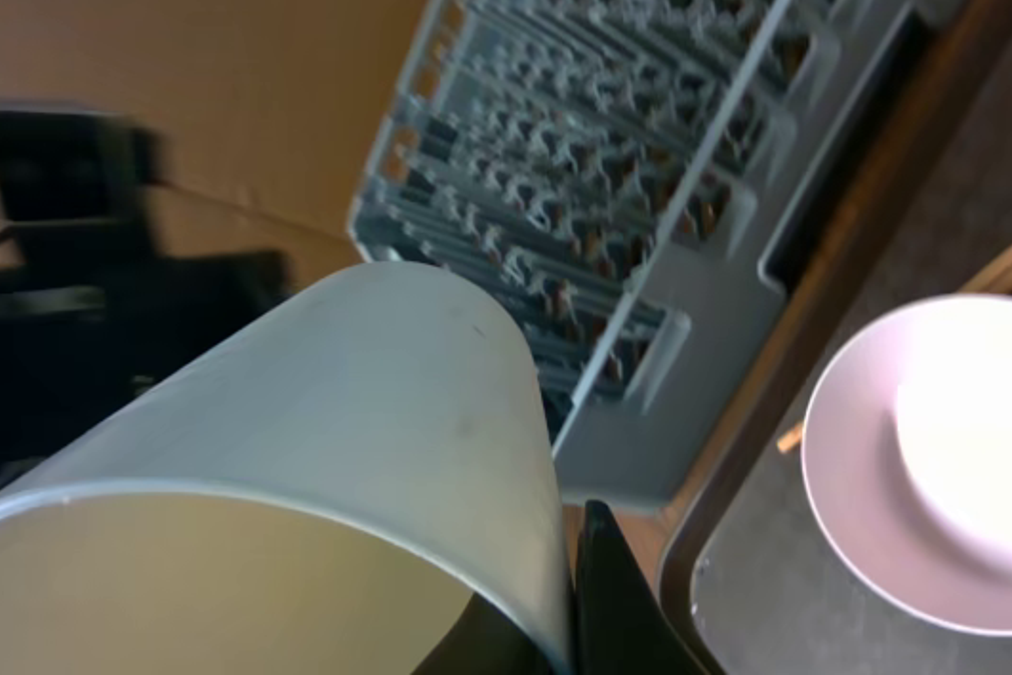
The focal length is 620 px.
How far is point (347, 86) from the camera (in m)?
0.797
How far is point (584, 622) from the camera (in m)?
0.066
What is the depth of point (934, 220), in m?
0.292
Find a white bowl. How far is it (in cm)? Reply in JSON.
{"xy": [995, 519], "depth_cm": 24.6}
